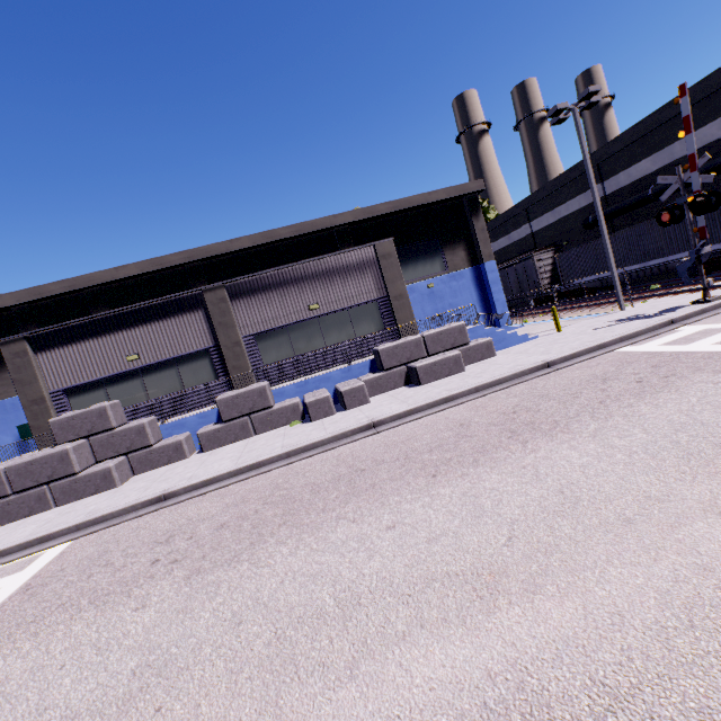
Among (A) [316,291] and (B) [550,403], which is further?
(A) [316,291]

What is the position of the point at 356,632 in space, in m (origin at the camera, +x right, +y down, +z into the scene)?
(-0.04, 2.76, 3.65)

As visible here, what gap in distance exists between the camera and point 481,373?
12.8m

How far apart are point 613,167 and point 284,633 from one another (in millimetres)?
35658

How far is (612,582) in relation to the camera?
3348 millimetres

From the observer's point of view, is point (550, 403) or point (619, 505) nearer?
point (619, 505)

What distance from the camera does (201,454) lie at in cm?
1334

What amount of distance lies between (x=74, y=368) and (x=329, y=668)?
16702mm

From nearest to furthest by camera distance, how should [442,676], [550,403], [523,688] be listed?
[523,688] → [442,676] → [550,403]

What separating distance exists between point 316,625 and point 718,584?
3.73 metres

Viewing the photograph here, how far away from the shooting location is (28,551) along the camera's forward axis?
8.91m

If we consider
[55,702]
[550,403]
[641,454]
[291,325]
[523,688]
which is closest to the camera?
[523,688]

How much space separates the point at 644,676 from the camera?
2543 mm

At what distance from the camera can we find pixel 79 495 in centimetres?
1185

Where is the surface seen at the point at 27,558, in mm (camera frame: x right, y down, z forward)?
(-8001, 4752, 8664)

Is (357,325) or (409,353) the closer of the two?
(409,353)

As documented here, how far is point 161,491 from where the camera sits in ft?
32.3

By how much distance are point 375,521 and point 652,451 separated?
4.24m

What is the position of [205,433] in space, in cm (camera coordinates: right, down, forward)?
(-578, 271, 1346)

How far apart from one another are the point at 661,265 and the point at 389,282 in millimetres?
17286

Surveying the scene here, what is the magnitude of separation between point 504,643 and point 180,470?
37.1 ft

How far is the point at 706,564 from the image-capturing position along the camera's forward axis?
3.25m

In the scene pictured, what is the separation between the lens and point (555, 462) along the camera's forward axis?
579 centimetres
